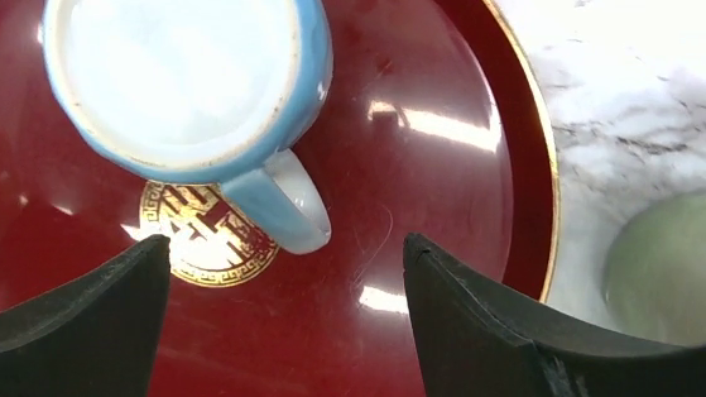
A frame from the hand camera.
Would the NumPy slice img[:, img.shape[1] // 2:] include the mug seen at x=185, y=30?
No.
If an object at the centre and the mug seen at x=185, y=30 were listed from right to left, would the mug seen at x=185, y=30 be listed after or before the centre object?
After.
